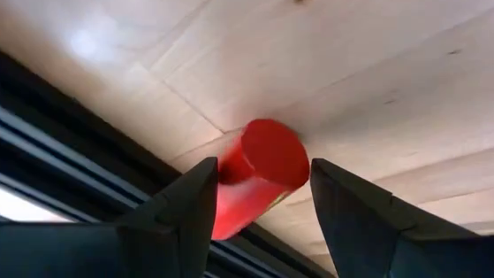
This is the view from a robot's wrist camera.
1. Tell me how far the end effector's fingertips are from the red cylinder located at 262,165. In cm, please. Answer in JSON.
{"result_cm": 1.0}
